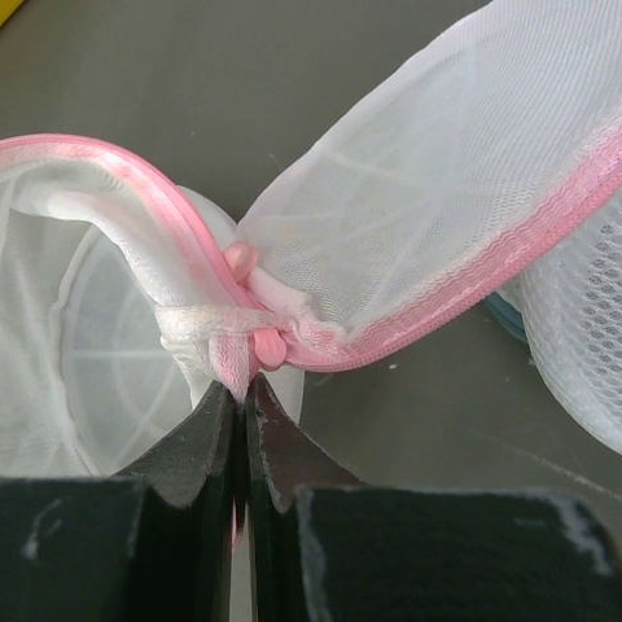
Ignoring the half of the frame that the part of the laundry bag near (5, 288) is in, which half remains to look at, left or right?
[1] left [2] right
[2] right
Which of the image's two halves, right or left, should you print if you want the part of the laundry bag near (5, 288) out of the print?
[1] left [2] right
[2] right
